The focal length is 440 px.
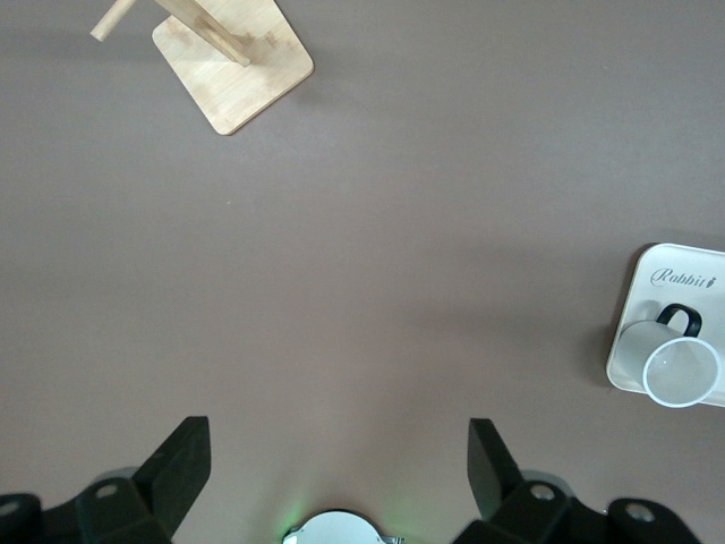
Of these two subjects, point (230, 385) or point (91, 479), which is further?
point (91, 479)

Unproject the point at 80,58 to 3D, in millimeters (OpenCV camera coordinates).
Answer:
(-390, -299, 596)

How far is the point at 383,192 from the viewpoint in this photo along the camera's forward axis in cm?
61.2

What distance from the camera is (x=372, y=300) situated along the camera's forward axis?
25.39 inches

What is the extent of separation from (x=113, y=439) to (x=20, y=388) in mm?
169

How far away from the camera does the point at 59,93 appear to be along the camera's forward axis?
1.990 ft

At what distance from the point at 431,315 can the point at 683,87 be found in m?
0.443

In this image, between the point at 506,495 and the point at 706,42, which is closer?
the point at 506,495

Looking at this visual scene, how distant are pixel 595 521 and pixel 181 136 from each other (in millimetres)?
649

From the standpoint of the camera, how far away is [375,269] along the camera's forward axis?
2.083 ft

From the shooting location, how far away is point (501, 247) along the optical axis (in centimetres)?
61.9

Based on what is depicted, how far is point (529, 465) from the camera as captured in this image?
686 mm

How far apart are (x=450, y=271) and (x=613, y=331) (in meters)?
0.255

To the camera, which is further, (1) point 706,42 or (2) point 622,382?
(2) point 622,382

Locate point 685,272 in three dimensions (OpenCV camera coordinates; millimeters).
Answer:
(448, -6, 609)

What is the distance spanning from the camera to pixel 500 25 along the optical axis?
22.03 inches

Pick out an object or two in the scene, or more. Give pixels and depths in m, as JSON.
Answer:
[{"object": "tray", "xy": [670, 272], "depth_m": 0.610}, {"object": "cup", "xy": [680, 365], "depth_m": 0.610}]

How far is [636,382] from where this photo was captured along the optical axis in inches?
25.27
